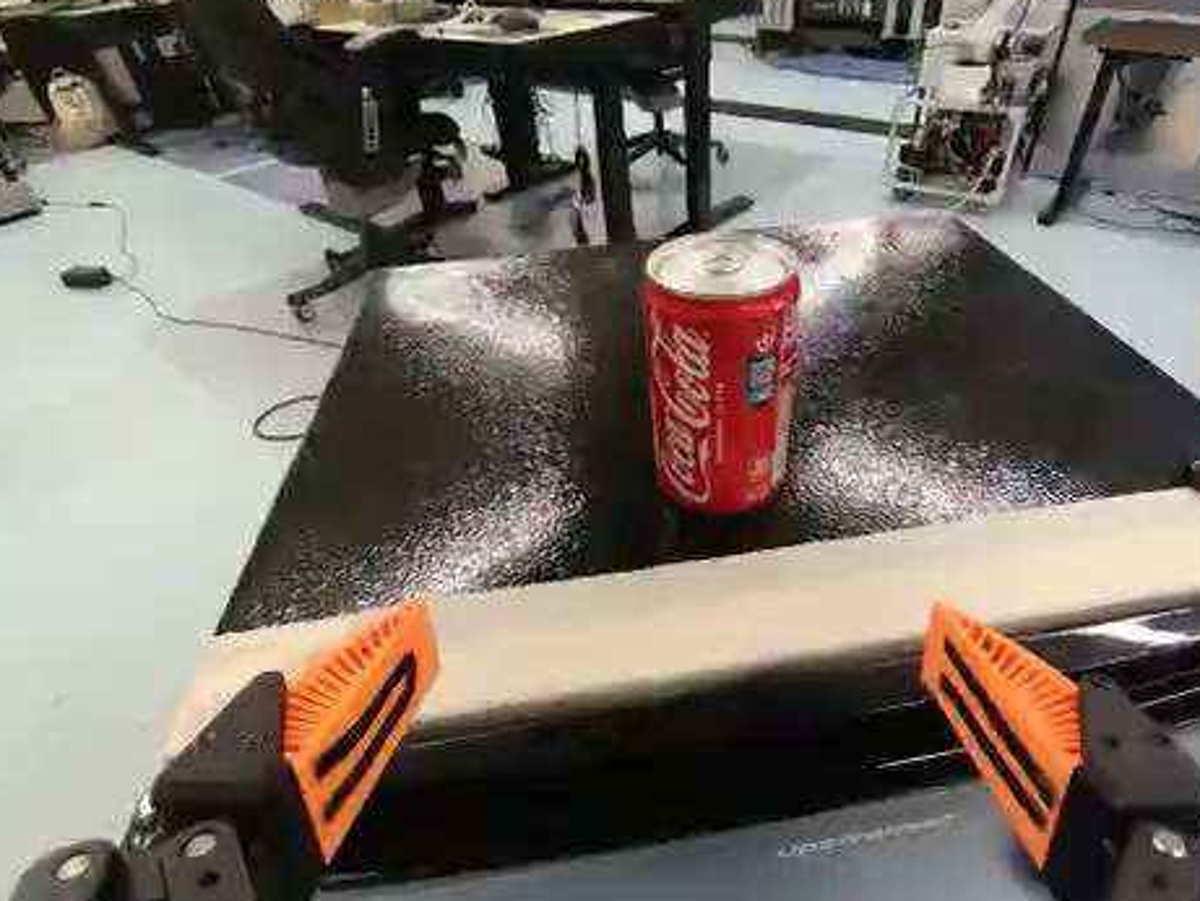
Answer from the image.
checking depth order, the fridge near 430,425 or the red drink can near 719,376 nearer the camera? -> The red drink can
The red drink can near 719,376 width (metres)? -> 0.056 m
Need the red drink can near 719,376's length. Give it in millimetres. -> 113 mm
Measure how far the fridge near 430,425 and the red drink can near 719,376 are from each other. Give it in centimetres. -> 18.6 cm
